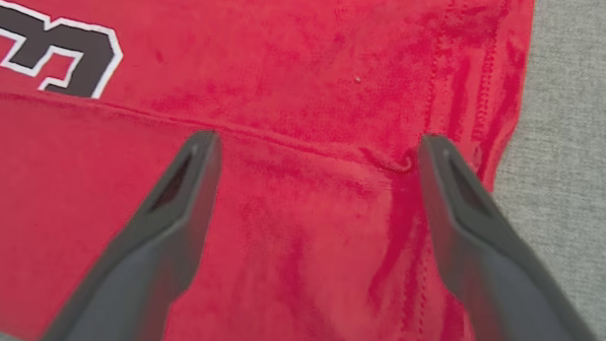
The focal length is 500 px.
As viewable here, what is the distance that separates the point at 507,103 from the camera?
0.549 feet

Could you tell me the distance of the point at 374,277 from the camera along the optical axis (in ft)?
0.505

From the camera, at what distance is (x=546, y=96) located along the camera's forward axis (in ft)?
0.558

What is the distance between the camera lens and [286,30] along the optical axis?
0.626 feet

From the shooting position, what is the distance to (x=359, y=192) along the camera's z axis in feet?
0.537

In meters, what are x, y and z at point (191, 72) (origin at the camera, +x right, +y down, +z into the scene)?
(-0.044, -0.038, 0.190)

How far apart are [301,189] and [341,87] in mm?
40

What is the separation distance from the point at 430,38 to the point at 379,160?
4.9 centimetres

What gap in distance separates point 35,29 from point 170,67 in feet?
0.236

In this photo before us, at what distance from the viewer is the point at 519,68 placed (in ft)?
0.562

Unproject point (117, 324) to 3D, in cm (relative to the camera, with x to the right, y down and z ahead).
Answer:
(-2.5, 2.0, 6.9)

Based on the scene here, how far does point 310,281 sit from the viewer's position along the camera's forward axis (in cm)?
15.6

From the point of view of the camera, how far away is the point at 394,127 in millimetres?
170

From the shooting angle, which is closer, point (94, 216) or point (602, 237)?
point (602, 237)

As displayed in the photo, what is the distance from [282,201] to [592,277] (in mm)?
95

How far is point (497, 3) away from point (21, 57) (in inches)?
7.58

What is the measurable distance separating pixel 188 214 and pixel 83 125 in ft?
0.403

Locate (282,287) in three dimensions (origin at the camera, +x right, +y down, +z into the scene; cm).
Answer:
(-0.6, 3.5, 15.8)

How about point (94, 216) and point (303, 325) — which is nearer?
point (303, 325)

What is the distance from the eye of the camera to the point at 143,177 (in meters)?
0.176
